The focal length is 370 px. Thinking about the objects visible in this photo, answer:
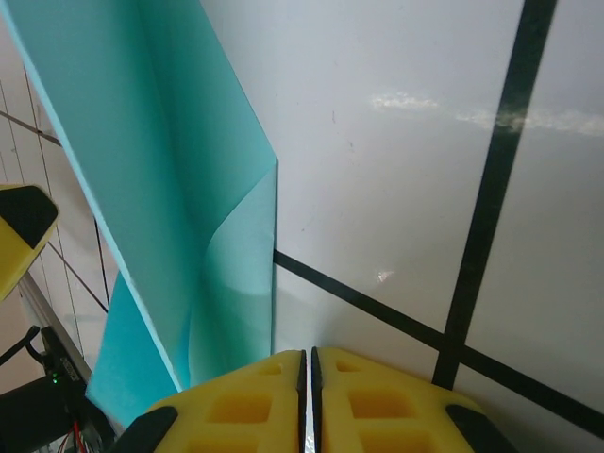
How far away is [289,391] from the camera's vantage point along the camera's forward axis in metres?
0.069

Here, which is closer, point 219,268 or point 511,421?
point 511,421

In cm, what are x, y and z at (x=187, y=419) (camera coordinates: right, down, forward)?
(-1.9, 3.1, 6.1)

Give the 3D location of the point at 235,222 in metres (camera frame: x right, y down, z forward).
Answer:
(-0.018, -0.002, 0.104)

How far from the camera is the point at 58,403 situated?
35.7 cm

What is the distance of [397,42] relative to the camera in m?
0.062

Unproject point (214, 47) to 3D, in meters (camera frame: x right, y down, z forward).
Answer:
(-0.022, -0.047, 0.094)

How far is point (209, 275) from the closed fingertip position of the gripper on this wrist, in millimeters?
44

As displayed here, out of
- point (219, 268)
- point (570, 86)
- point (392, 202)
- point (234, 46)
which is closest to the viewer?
point (570, 86)

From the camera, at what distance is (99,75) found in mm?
89

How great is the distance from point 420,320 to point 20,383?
777mm

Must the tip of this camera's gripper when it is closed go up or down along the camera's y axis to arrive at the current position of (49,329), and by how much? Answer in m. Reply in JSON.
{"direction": "down", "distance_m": 0.081}

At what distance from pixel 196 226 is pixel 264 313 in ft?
0.113

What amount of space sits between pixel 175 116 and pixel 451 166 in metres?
0.080

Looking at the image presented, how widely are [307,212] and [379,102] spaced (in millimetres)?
30

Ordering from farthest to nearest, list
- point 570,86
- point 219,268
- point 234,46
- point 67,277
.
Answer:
point 67,277
point 219,268
point 234,46
point 570,86

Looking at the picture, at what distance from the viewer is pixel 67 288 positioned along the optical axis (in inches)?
12.24

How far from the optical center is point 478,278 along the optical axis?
61 mm

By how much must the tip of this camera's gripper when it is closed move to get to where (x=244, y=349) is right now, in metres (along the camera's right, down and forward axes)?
(-0.020, 0.003, 0.025)

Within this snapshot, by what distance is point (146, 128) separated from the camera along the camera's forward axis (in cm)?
10.2

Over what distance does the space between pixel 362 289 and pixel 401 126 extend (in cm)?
3.4

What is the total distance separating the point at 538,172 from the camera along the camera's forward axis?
0.170ft

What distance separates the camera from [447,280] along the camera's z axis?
0.065 meters

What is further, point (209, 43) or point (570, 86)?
point (209, 43)

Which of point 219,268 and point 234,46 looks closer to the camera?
point 234,46

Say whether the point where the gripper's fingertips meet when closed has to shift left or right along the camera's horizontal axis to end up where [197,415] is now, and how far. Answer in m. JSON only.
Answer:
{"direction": "left", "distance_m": 0.019}

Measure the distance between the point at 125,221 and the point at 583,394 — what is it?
0.100 m
